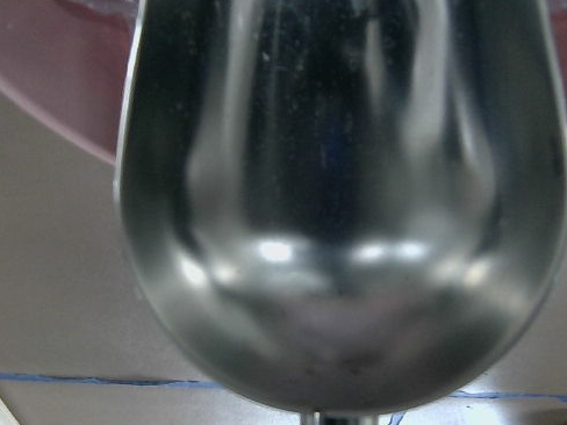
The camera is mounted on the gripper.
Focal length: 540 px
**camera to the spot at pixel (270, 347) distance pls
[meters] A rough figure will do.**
0.11 m

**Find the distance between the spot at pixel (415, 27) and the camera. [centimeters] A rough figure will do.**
11 cm

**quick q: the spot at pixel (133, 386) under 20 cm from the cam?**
no

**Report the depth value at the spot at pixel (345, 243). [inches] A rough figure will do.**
4 in

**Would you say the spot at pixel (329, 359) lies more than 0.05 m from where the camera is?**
yes

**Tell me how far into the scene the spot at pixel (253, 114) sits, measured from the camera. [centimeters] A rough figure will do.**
11 cm

